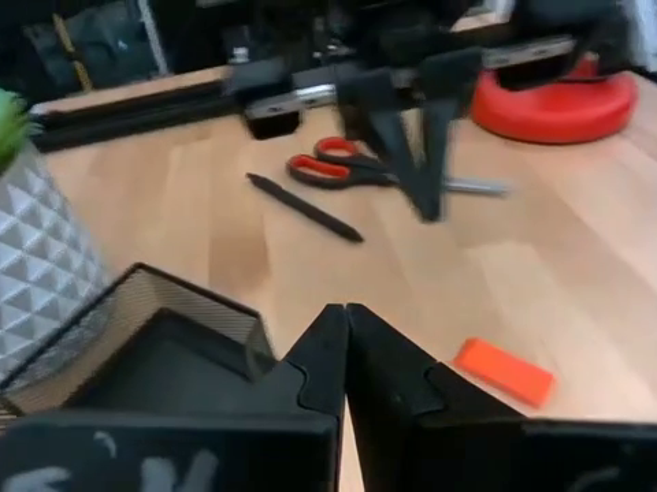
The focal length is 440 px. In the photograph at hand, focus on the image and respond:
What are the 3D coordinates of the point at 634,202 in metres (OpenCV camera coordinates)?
(0.229, -0.032, 0.349)

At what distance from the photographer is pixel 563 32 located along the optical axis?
0.23 meters

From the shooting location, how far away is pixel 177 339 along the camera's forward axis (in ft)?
0.94

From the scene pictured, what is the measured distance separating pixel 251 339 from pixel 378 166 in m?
0.23

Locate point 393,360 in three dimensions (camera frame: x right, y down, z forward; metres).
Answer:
(0.011, 0.019, 0.076)

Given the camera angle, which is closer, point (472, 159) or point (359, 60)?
point (359, 60)

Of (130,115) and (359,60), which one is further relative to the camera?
(130,115)

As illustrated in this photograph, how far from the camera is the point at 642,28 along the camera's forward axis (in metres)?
0.50

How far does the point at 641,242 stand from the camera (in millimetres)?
319

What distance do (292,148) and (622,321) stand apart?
321 millimetres

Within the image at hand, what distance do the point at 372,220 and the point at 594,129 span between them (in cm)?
21.9

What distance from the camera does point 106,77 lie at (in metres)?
2.75

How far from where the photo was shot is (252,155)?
1.521 feet

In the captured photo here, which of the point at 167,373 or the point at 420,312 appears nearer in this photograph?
the point at 167,373

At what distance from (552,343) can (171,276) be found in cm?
22.8

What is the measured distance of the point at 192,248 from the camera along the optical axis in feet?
1.18

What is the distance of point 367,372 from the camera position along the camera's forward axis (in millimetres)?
82

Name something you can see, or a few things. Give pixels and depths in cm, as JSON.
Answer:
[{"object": "scissors", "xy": [359, 163], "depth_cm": 41.2}]
